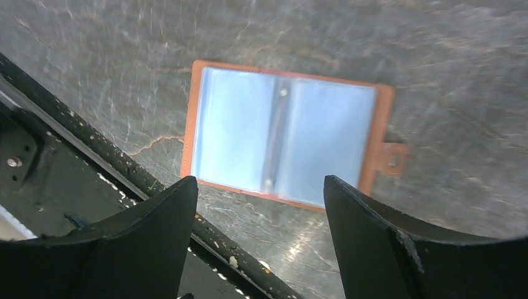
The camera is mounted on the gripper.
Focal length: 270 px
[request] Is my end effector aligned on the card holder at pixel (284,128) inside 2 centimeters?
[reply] nope
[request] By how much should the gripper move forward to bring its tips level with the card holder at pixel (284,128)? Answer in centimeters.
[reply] Approx. 6.5 centimeters.
